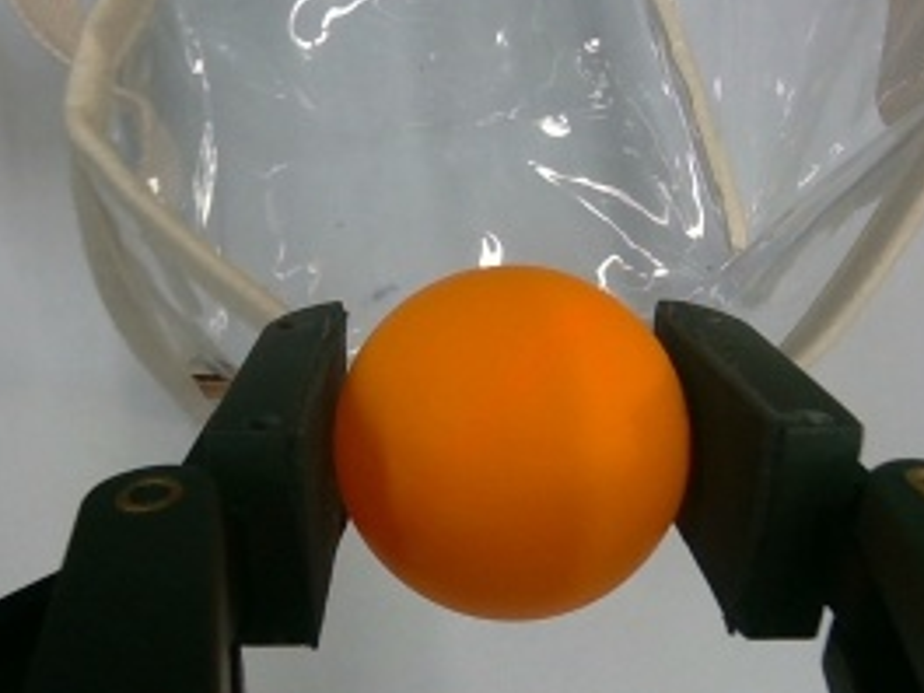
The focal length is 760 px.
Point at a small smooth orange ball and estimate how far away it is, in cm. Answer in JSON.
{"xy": [512, 425], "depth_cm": 8.5}
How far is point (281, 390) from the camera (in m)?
0.085
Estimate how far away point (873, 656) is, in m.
0.072
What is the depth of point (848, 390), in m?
0.322
